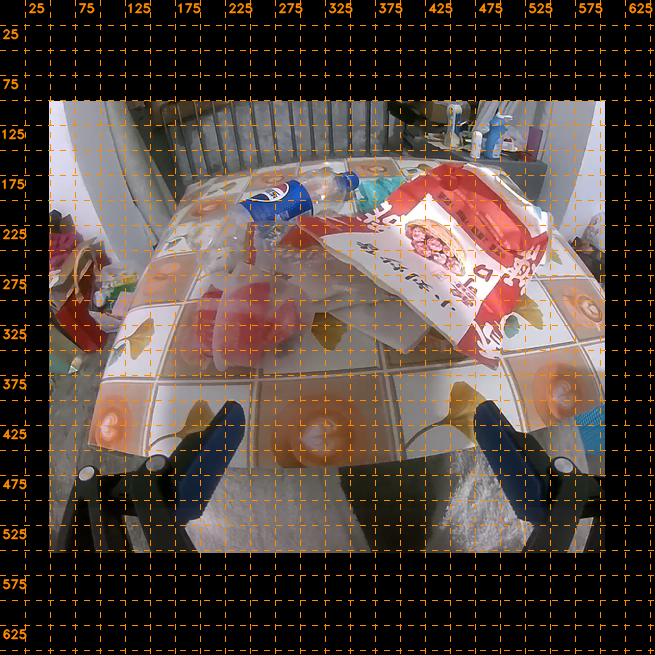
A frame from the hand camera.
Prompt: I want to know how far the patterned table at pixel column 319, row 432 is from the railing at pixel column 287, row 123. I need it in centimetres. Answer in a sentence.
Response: The real-world distance between the patterned table at pixel column 319, row 432 and the railing at pixel column 287, row 123 is approximately 232.6 cm.

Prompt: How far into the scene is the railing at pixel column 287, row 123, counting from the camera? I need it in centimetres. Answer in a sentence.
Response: In camera coordinates, the railing at pixel column 287, row 123 has a depth of 178.9 cm.

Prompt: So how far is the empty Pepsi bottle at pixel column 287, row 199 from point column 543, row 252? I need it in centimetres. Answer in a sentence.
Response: The distance separating the empty Pepsi bottle at pixel column 287, row 199 and point column 543, row 252 is roughly 26.8 cm.

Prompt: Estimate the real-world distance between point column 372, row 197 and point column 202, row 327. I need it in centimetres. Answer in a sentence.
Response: Point column 372, row 197 and point column 202, row 327 are 21.2 cm apart.

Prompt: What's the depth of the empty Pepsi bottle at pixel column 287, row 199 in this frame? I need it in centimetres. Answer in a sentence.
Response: The depth of the empty Pepsi bottle at pixel column 287, row 199 is 29.6 cm.

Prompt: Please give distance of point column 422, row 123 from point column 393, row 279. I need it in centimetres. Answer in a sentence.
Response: Point column 422, row 123 and point column 393, row 279 sit about 170.8 cm from each other.

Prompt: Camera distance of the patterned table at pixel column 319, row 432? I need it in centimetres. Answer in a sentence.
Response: The patterned table at pixel column 319, row 432 appears at a camera distance of 18.3 cm.

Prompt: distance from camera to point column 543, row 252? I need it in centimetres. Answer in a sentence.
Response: Point column 543, row 252 sits 18.8 cm from the camera.

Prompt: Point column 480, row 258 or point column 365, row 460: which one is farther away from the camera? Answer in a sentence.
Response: Of the two, point column 480, row 258 and point column 365, row 460, the farther is point column 480, row 258.

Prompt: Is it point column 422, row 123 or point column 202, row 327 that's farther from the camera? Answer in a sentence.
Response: Of point column 422, row 123 and point column 202, row 327, the more distant from the viewpoint is point column 422, row 123.

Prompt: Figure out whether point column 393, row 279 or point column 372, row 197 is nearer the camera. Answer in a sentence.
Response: Between point column 372, row 197 and point column 393, row 279, the one closer to the camera is point column 393, row 279.

